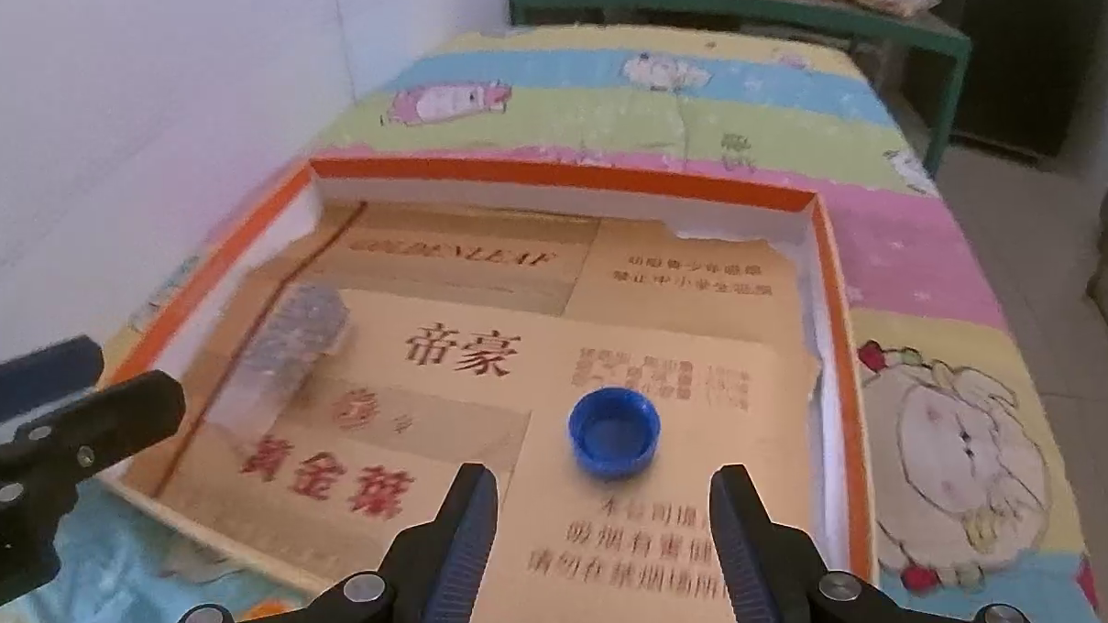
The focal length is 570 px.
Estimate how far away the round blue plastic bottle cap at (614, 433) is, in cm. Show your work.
Actual size: about 3.2 cm
Edge pixels: (614, 387), (614, 480)
Apparent size = 480 - 387 = 93 px
Distance from the camera = focal length * actual size / apparent size = 570 * 3.2 / 93 = 19.6 cm
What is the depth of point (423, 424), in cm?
20.3
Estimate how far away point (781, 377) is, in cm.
21.8
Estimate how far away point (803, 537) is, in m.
0.089
